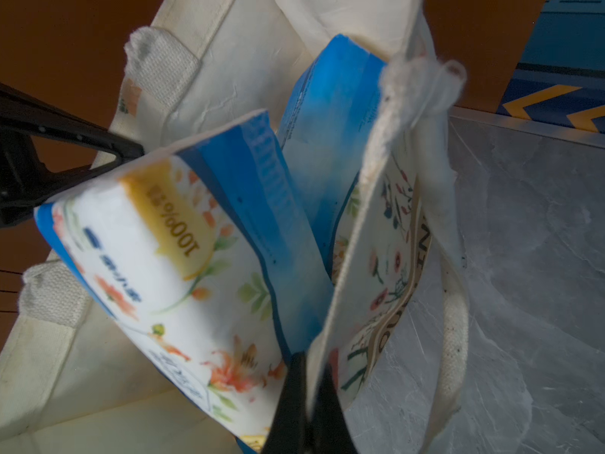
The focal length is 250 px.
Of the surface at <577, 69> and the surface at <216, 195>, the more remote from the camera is the surface at <577, 69>.
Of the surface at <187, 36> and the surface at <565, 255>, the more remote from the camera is the surface at <565, 255>.
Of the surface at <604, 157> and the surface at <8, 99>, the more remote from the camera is the surface at <604, 157>.
